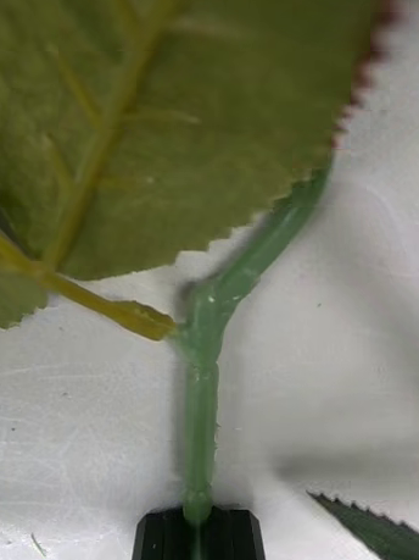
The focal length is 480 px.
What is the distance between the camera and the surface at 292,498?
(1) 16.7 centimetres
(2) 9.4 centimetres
2
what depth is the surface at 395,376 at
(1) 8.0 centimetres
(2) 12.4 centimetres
1
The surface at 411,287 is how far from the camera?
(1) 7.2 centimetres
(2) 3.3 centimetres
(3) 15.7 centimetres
1
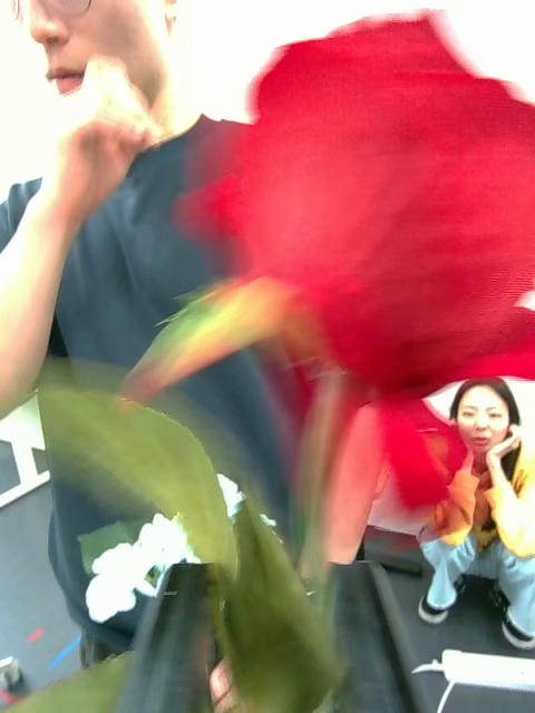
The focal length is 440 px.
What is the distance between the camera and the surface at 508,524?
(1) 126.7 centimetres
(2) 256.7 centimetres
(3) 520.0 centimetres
1
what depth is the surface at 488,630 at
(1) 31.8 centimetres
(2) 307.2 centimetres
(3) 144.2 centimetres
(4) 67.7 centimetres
3
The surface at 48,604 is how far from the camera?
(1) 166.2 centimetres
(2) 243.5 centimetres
1
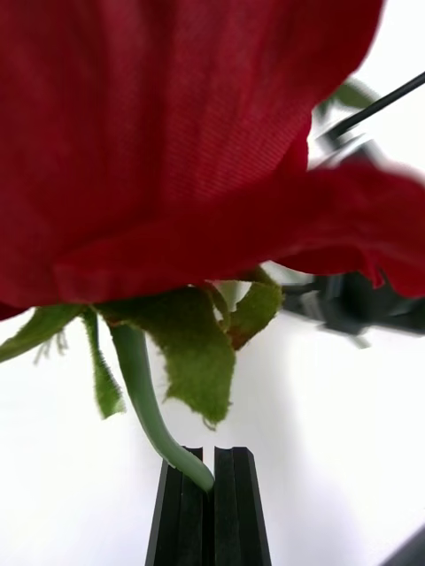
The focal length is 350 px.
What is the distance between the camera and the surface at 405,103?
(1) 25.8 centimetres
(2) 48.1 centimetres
2
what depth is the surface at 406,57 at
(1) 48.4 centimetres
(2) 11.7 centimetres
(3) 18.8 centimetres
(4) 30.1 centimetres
1
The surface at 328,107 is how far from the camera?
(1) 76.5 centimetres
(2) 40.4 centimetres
2
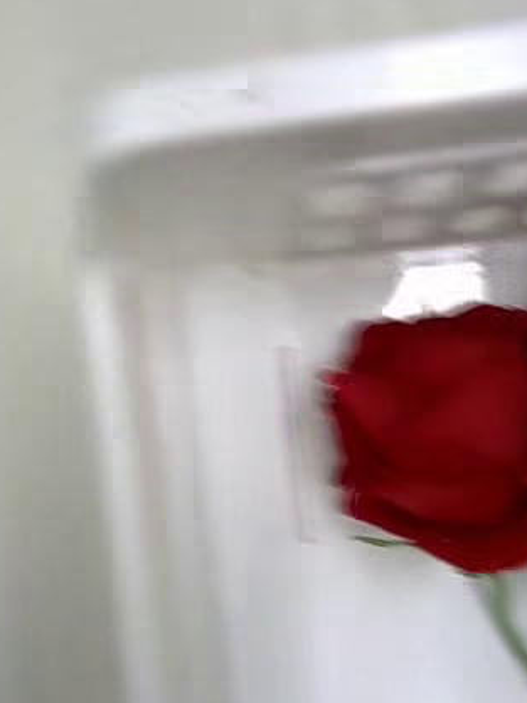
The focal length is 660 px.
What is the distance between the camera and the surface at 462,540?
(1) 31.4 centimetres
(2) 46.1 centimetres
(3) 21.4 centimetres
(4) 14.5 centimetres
3
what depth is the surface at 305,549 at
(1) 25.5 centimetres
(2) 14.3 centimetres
1
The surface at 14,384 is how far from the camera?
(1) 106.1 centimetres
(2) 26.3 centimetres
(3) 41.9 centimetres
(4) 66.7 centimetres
2
